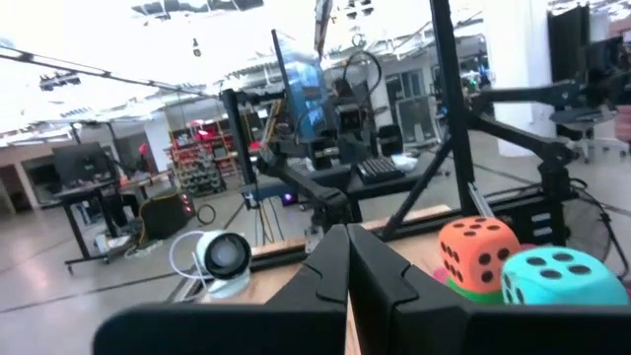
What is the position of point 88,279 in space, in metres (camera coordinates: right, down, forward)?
(-2.613, 1.127, 3.589)

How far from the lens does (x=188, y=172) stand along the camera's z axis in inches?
202.38

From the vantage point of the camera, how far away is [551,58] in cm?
355.1

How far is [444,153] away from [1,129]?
6185 millimetres

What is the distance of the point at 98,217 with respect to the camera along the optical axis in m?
4.40

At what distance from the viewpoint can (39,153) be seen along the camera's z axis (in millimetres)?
5029

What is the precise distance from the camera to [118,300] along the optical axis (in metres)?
2.93

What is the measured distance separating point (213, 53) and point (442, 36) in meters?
4.75

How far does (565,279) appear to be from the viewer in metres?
0.29

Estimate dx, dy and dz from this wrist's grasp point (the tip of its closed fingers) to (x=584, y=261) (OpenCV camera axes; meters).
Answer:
(0.253, 0.062, 0.203)

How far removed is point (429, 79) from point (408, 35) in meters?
0.75

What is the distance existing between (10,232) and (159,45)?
12.639ft

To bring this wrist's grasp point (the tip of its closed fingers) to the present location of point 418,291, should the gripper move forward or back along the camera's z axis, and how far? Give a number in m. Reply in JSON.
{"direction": "back", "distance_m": 0.047}

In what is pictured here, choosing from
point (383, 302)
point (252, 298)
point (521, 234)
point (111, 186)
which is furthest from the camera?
point (111, 186)

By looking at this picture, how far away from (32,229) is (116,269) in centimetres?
264.3

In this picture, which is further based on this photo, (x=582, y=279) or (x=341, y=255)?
(x=582, y=279)

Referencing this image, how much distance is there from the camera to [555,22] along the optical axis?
3.42 m

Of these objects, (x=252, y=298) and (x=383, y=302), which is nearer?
(x=383, y=302)

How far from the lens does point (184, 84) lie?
16.024 ft

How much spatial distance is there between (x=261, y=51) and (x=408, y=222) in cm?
460.1

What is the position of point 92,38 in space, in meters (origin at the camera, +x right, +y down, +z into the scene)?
(-2.872, -1.797, 4.012)

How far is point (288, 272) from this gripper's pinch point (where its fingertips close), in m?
0.73

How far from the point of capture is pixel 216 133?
16.782 ft

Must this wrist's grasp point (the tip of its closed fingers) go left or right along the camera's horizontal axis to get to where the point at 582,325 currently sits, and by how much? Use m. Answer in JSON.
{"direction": "right", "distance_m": 0.019}

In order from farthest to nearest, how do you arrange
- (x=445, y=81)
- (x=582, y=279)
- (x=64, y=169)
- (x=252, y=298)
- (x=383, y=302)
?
(x=64, y=169)
(x=445, y=81)
(x=252, y=298)
(x=582, y=279)
(x=383, y=302)

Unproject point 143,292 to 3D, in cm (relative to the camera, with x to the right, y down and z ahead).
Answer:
(-164.0, 105.1, 297.2)

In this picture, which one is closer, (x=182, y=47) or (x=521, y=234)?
(x=521, y=234)
